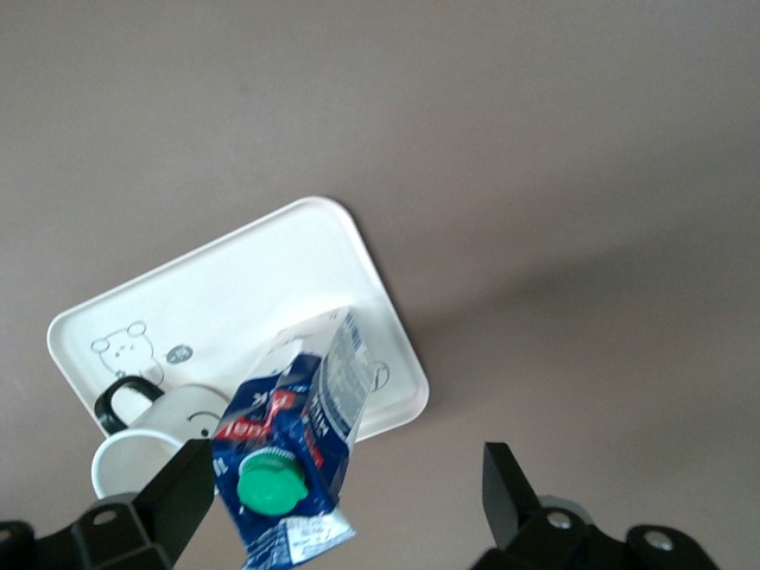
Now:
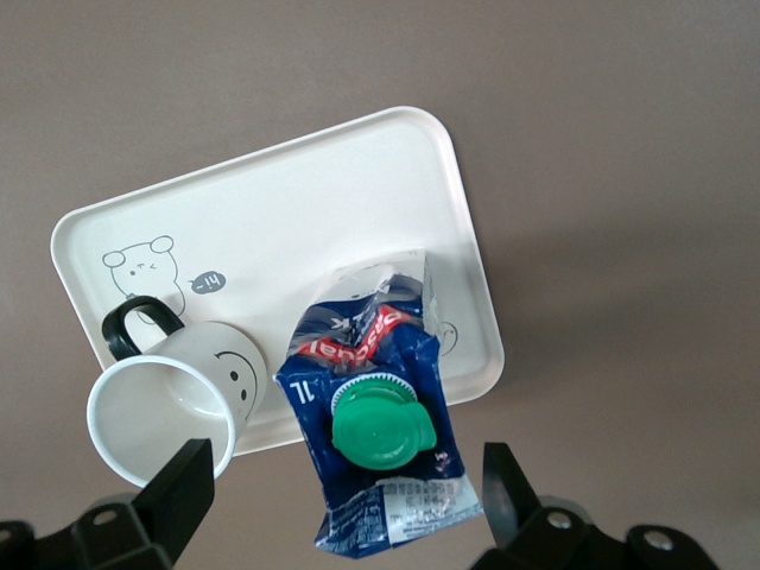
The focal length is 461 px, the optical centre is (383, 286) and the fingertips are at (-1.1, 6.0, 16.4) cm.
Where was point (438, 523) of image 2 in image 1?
[323, 545]
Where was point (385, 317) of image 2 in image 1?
[275, 402]
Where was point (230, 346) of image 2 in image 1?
[202, 406]
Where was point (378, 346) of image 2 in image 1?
[271, 425]
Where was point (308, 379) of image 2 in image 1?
[222, 456]
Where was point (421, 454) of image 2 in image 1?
[299, 502]
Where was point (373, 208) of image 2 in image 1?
[300, 278]
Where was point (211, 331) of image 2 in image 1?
[185, 396]
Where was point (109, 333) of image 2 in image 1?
[100, 412]
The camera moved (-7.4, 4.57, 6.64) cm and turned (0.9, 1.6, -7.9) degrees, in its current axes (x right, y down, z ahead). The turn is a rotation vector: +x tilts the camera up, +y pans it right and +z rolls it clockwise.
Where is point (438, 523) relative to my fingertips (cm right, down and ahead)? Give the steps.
Same point in image 1: (323, 545)
Lens distortion: small
Corrected for the turn = (323, 545) rotated by (-0.9, -1.6, 7.9) degrees = (273, 544)
Disparity in x = 273 - 438 = -165 px
Pixels from centre = 273 - 383 = -110 px
Depth = (focal length * move right - pixels from centre * move ahead) / disparity = (461 * (-7.4) - (-110) * 6.64) / (-165) = (-3411.4 - (-730.4)) / (-165) = -2681 / (-165) = 16.2 cm
Right of the camera = (x - centre x) * depth / focal length = (438 - 383) * 16.2 / 461 = 1.9 cm
Down from the camera = (y - centre y) * depth / focal length = (523 - 286) * 16.2 / 461 = 8.3 cm
From the fingertips = (right, down, depth) - fingertips = (1.9, 8.3, 16.2) - (-1.1, 6.0, 16.4) = (3.0, 2.3, -0.2) cm
If I closed now, would that point be between the fingertips? no
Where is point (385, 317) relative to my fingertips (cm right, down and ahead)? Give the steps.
Same point in image 1: (275, 402)
Lens distortion: small
Corrected for the turn = (275, 402) rotated by (-0.9, -1.6, 7.9) degrees = (245, 394)
Disparity in x = 245 - 385 = -140 px
Pixels from centre = 245 - 383 = -138 px
Depth = (focal length * move right - pixels from centre * move ahead) / disparity = (461 * (-7.4) - (-138) * 6.64) / (-140) = (-3411.4 - (-916.32)) / (-140) = -2495.08 / (-140) = 17.8 cm
Right of the camera = (x - centre x) * depth / focal length = (385 - 383) * 17.8 / 461 = 0.1 cm
Down from the camera = (y - centre y) * depth / focal length = (317 - 286) * 17.8 / 461 = 1.2 cm
From the fingertips = (right, down, depth) - fingertips = (0.1, 1.2, 17.8) - (-1.1, 6.0, 16.4) = (1.2, -4.8, 1.4) cm
If I closed now, would that point be between the fingertips? no
